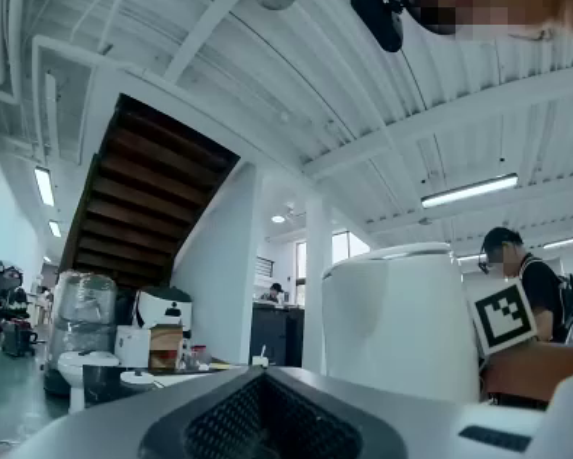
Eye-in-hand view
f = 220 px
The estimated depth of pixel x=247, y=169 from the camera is 2.4 m.
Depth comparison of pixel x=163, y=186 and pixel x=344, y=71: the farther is pixel x=163, y=186.
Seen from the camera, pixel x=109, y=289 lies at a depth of 1.6 m.
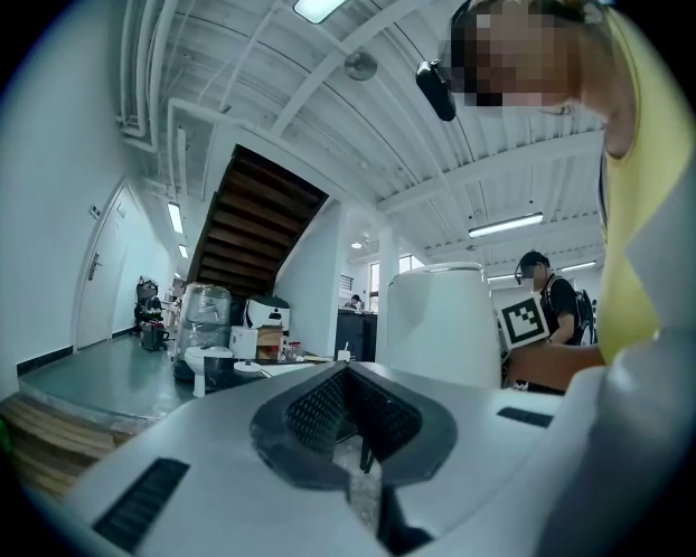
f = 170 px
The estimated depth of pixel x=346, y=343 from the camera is 2.0 m.
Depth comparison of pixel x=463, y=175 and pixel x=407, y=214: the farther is pixel x=407, y=214.
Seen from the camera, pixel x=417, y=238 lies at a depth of 3.3 m.
